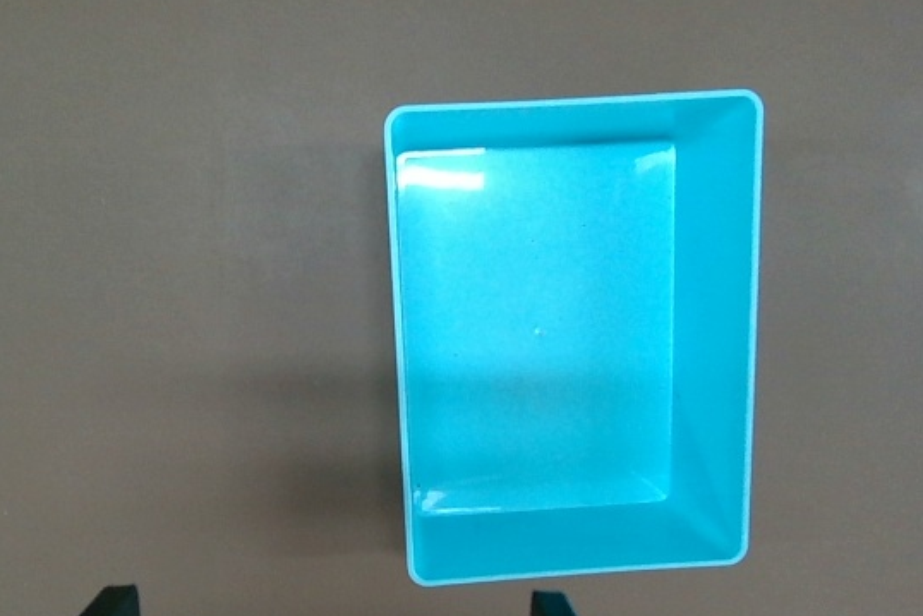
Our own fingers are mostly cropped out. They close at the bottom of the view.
Question: So is the blue box located at 707,330 left of the fingers, or right of them? Reply in plain English.
Answer: From the hand's current position, the blue box located at 707,330 is to the right.

Question: how far ahead along the gripper direction is the blue box located at 707,330
Report lengths in millimetres. Reply in plain English.
Answer: To be level with the blue box located at 707,330, the gripper must still advance 335 mm.

Question: Would the jaws have to travel up or down in the wrist-cam image to be aimed directly at the blue box located at 707,330? Reply in plain English.
Answer: To point straight at the blue box located at 707,330, the robot's hand shifts in its camera picture up.

